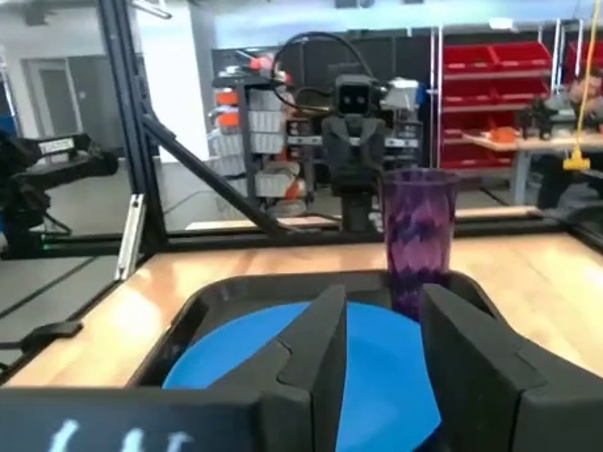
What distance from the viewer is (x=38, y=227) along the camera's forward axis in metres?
0.770

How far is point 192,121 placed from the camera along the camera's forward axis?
4392 mm

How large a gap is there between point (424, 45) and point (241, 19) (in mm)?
1885

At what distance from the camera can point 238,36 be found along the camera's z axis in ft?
14.306

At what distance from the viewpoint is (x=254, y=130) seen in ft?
8.584

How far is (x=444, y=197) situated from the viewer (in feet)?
1.395

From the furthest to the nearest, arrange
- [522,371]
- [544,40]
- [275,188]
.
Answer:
[544,40]
[275,188]
[522,371]

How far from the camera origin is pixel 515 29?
11.657 feet

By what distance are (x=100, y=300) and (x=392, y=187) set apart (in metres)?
0.408

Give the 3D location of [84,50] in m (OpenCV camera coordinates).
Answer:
(-2.052, -1.674, 4.233)

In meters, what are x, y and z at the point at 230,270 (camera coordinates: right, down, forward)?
(-0.103, 0.065, 0.640)

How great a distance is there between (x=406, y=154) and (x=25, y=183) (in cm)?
60.8

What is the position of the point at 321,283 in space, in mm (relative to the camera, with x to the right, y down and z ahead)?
(27, 73, 541)

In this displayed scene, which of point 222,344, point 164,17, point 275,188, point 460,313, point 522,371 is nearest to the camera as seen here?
point 522,371

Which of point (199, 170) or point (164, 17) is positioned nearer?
point (199, 170)

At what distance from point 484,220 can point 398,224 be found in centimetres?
34.0

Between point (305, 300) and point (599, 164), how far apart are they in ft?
9.525

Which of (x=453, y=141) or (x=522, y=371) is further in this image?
(x=453, y=141)

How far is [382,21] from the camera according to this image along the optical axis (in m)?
3.920

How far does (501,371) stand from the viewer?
0.060 m

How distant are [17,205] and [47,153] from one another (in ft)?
0.346

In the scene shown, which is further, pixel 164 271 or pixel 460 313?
pixel 164 271

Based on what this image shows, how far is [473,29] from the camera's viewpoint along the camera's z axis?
3646mm
